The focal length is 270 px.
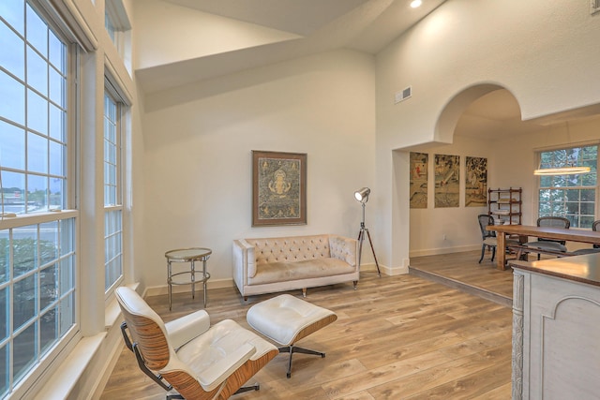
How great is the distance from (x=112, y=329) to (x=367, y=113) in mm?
4877

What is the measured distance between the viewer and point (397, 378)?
207 cm

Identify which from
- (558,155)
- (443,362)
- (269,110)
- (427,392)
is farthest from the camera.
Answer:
(558,155)

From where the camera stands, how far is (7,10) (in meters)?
1.17

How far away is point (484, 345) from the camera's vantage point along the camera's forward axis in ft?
8.36

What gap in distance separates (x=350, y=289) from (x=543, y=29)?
3.79 m

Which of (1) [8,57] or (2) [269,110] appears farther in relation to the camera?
(2) [269,110]

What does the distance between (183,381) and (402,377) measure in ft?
5.34

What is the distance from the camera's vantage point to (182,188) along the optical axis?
156 inches

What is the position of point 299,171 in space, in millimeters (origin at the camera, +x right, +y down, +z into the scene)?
(-8, -478, 4555)

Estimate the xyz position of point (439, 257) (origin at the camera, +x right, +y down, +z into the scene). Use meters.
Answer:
(3.08, 1.26, 5.93)

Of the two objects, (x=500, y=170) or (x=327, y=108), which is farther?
(x=500, y=170)

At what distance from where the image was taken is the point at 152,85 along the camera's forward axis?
359 cm

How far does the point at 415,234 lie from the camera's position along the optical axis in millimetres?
6094

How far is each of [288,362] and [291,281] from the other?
4.84ft

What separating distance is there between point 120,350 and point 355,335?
7.16 ft

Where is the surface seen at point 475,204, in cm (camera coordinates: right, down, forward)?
(448, 12, 683)

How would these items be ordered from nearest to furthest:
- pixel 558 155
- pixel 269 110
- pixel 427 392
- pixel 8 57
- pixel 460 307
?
1. pixel 8 57
2. pixel 427 392
3. pixel 460 307
4. pixel 269 110
5. pixel 558 155

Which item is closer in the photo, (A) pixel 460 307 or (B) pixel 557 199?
(A) pixel 460 307

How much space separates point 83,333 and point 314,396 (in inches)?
64.1

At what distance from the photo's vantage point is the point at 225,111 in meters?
4.16

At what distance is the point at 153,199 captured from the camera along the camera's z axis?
3.83 metres

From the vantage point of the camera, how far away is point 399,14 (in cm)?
402
